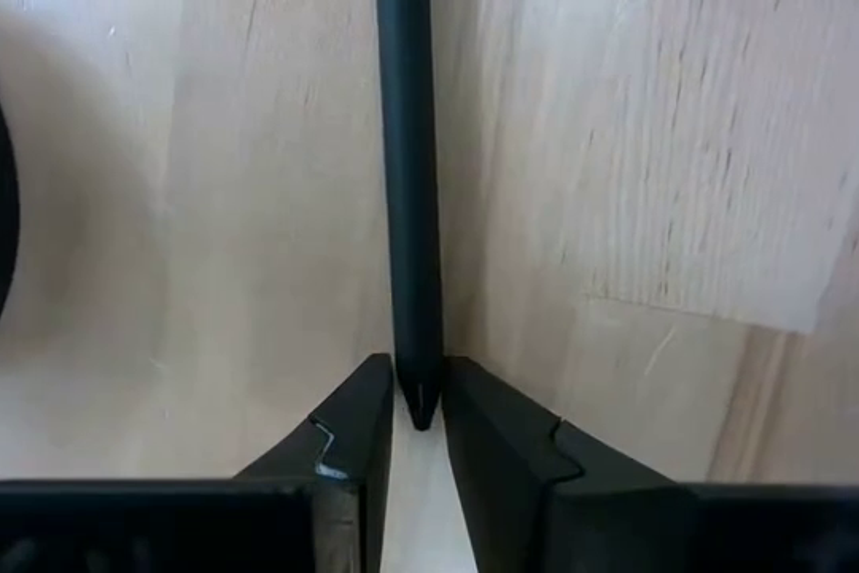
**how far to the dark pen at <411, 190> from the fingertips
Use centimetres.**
4.2 centimetres

